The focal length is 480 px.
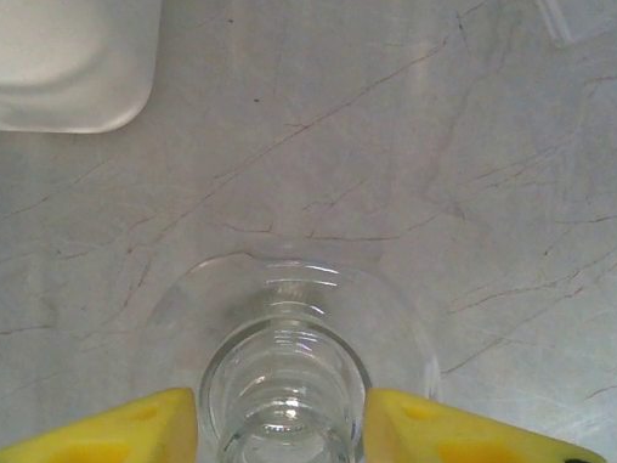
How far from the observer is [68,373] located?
15.9 cm

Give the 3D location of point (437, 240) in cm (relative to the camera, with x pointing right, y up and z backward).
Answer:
(4.5, -0.3, -17.1)

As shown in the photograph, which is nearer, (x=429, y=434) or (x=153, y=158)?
(x=429, y=434)

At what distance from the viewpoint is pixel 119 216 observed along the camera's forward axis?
16.4 centimetres

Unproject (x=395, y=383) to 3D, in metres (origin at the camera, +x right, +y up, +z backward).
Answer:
(0.029, -0.052, -0.164)

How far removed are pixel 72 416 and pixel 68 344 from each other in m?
0.02

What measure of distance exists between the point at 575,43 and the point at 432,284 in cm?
10.4

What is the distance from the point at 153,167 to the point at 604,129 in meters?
0.16

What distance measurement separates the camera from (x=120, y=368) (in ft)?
0.53

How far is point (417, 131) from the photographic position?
0.571ft

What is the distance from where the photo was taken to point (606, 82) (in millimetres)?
180

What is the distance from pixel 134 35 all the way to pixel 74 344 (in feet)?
0.34

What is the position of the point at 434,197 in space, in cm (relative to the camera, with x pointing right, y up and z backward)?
(4.4, 1.2, -17.2)

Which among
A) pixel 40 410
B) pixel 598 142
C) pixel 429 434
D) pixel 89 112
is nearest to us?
pixel 429 434

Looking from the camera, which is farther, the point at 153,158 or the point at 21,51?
the point at 153,158

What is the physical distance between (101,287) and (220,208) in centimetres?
5.0

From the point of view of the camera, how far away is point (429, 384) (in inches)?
6.53

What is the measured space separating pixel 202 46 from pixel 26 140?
7.2cm

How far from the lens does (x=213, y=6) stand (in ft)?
0.57

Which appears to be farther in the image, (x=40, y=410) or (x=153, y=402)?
(x=40, y=410)

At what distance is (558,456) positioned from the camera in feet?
0.22

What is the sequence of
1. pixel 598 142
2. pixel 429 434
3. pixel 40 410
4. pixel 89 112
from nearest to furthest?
pixel 429 434 < pixel 89 112 < pixel 40 410 < pixel 598 142

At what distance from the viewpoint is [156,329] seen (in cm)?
16.2
